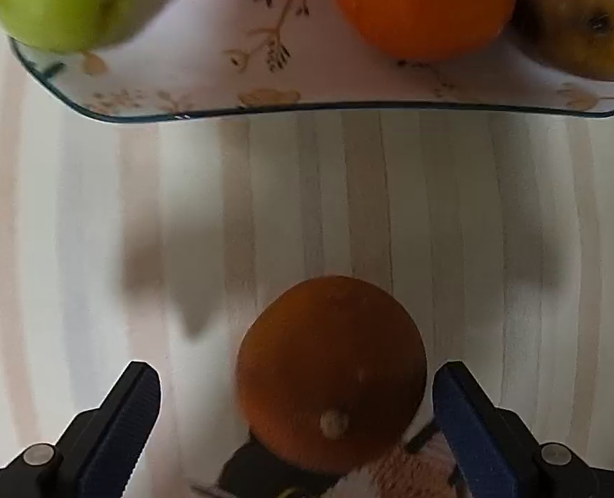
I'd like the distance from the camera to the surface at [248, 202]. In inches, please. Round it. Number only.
6
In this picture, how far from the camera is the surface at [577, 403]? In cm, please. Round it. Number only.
15
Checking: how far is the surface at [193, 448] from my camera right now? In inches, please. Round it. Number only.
6
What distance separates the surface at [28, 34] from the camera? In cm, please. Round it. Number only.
10
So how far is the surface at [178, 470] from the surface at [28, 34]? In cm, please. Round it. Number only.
17
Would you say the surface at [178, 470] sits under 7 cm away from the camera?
no
